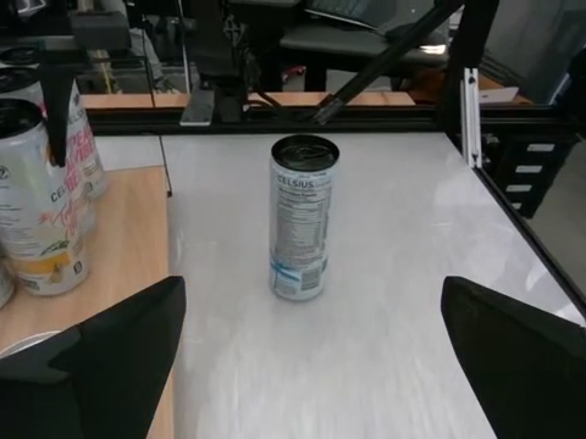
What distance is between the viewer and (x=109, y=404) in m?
0.066

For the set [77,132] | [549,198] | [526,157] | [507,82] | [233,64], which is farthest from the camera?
[549,198]

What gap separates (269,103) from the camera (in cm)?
70.8

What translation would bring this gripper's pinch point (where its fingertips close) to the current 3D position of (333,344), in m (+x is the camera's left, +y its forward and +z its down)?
(-0.032, 0.248, 0.093)

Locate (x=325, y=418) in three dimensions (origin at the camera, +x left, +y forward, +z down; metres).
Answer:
(-0.025, 0.306, 0.156)

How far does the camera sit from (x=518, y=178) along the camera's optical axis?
0.739m

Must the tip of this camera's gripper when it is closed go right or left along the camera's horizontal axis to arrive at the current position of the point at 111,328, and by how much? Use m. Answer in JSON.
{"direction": "left", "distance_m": 0.038}

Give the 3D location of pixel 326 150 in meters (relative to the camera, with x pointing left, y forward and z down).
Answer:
(-0.026, 0.317, -0.055)

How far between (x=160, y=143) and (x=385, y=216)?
0.363m

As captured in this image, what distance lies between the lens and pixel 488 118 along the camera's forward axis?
0.692 meters

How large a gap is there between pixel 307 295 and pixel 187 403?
14.4cm

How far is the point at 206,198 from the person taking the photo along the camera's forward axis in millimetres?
514

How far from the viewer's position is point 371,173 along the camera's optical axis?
1.889 feet

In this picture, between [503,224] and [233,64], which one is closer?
[503,224]

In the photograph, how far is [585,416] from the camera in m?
0.065

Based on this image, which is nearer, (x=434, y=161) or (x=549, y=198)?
(x=434, y=161)

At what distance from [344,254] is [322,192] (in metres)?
0.148

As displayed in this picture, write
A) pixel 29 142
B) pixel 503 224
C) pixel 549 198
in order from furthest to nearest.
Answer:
pixel 549 198 → pixel 503 224 → pixel 29 142

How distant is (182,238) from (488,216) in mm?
383

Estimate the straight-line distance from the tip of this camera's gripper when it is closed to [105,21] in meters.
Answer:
0.217

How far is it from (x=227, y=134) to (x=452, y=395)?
0.488 m

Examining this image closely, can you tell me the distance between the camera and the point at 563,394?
0.068 meters

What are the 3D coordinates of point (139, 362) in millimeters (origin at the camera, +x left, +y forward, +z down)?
(31, 77, 29)

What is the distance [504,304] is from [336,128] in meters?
0.597

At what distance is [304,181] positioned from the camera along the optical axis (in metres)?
0.309

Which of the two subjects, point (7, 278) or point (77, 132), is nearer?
point (7, 278)

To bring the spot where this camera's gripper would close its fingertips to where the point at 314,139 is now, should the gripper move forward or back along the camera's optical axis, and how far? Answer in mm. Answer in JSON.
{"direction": "forward", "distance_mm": 218}
